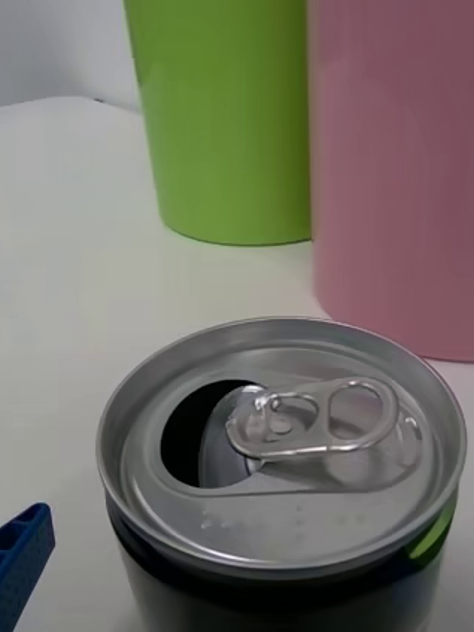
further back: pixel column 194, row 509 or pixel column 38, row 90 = Pixel column 38, row 90
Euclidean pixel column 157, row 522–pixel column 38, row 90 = 979 mm
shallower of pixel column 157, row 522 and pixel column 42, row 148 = Pixel column 157, row 522
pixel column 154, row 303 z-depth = 324 mm
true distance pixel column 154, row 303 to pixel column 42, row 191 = 226 mm
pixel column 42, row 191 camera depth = 494 mm
